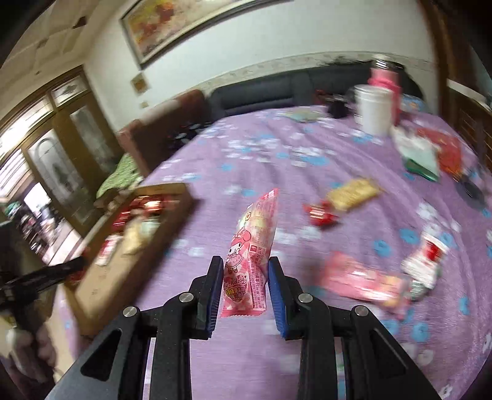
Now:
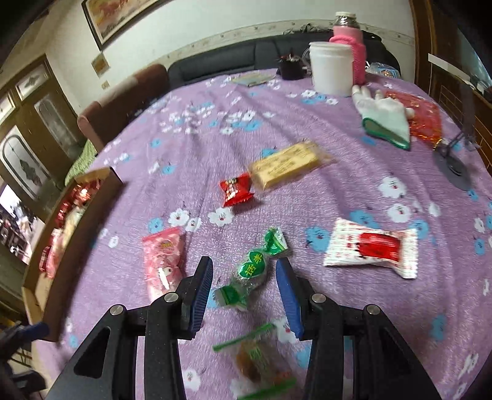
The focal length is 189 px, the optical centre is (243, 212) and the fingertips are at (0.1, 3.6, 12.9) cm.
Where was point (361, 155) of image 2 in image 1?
[404, 188]
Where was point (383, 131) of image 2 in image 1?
[419, 167]
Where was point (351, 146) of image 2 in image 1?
[396, 180]
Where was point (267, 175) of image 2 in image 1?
[343, 203]
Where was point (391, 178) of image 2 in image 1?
[426, 205]
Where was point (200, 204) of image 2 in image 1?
[289, 223]
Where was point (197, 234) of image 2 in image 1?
[292, 245]
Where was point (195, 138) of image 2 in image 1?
[269, 167]
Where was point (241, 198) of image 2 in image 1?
[327, 219]
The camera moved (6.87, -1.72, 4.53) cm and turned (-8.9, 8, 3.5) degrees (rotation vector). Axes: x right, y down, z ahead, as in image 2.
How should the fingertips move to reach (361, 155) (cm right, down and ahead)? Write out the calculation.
In image 1: (404, 188)
Lens distortion: too large to triangulate
Depth: about 16.5 cm
Right of the camera: about 12.5 cm
Down from the camera: about -6.0 cm
From the fingertips = (right, down, depth) - fingertips = (12.5, -6.0, 16.5) - (0.1, 3.6, 12.9) = (12.4, -9.6, 3.6) cm
Between the fingers? no
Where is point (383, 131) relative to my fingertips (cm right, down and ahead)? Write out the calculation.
In image 1: (419, 167)
Lens distortion: too large to triangulate
Depth: about 17.2 cm
Right of the camera: about 17.6 cm
Down from the camera: about -10.2 cm
From the fingertips = (right, down, depth) - fingertips = (17.6, -10.2, 17.2) - (0.1, 3.6, 12.9) = (17.5, -13.8, 4.3) cm
Between the fingers? no
